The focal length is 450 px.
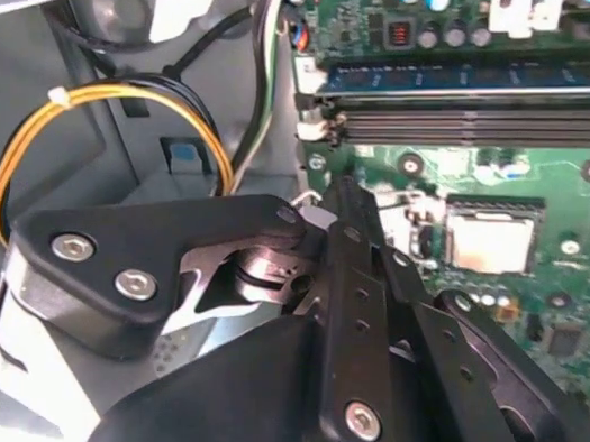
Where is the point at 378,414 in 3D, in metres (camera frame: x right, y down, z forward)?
(0.013, 0.030, 0.066)

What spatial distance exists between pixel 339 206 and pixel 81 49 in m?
0.16

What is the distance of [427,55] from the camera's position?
0.567 feet

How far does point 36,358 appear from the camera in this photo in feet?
0.24

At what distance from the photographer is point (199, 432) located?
6.1cm

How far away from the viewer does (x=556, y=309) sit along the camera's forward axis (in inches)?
8.73

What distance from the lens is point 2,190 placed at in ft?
0.56

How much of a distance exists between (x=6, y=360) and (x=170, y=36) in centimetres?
8.4

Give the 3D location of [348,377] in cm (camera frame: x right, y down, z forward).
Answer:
(0.9, 2.5, 7.1)

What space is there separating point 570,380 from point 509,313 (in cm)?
7.1

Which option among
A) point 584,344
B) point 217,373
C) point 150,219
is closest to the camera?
point 217,373

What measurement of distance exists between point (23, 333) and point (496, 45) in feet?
0.55

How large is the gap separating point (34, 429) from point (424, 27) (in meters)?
0.18

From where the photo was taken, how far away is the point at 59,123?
0.697 ft

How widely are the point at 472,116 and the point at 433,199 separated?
45 mm

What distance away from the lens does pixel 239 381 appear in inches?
2.81

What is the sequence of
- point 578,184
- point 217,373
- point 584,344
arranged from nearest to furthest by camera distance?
1. point 217,373
2. point 578,184
3. point 584,344

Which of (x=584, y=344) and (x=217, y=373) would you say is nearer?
(x=217, y=373)

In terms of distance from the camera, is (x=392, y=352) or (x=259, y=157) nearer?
(x=392, y=352)

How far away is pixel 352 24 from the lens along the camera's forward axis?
17.3 centimetres

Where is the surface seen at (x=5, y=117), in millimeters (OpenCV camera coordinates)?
(-118, -42, 186)

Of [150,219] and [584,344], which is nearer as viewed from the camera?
[150,219]

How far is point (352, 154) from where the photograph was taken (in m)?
0.21
